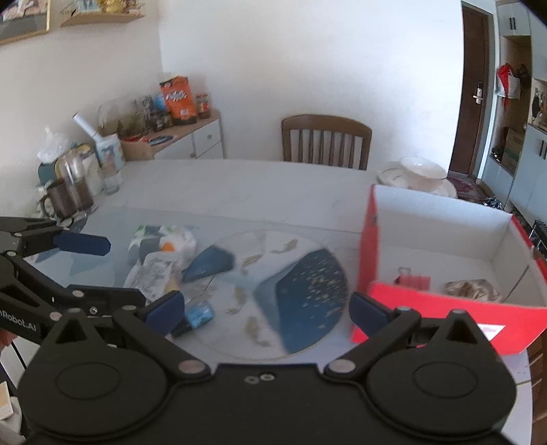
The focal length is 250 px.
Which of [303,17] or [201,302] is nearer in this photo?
[201,302]

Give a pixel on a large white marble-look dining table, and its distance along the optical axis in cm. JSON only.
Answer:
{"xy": [239, 191], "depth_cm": 58.0}

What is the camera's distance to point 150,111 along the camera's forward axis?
3.670 feet

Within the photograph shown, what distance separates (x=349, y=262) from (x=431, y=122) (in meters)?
1.09

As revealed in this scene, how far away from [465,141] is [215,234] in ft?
9.84

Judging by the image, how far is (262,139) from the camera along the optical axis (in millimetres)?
1295

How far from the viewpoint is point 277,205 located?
51.9 centimetres

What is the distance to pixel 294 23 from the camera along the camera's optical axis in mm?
885

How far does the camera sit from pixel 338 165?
4.006 feet

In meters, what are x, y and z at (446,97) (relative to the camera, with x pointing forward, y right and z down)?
(0.876, 0.862, -0.671)

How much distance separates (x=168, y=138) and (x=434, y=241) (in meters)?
0.98

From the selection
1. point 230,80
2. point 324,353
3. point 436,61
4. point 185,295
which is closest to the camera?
point 324,353

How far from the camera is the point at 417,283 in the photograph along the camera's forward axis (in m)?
0.30

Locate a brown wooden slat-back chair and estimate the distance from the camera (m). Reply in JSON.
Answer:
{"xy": [326, 142], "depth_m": 1.193}

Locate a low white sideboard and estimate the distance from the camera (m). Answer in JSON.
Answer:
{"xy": [202, 136], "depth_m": 1.139}

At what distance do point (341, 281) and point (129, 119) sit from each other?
1.09 metres

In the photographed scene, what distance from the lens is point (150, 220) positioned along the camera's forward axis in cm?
51.0

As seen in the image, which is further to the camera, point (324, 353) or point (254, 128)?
point (254, 128)

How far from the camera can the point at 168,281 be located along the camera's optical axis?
1.001 ft

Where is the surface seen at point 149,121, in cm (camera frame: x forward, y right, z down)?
(107.5, -58.4, -56.6)
